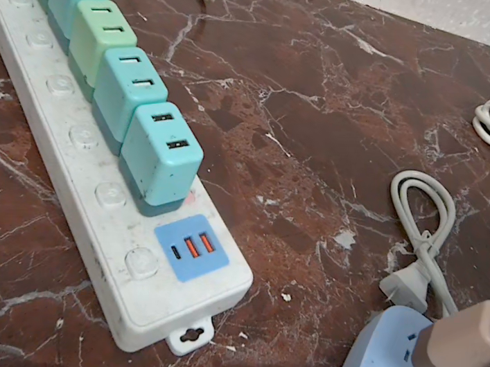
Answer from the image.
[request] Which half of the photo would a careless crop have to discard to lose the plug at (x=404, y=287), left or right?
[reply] right
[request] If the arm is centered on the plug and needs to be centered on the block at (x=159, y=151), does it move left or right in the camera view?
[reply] left
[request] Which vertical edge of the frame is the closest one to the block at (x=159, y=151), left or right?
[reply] left
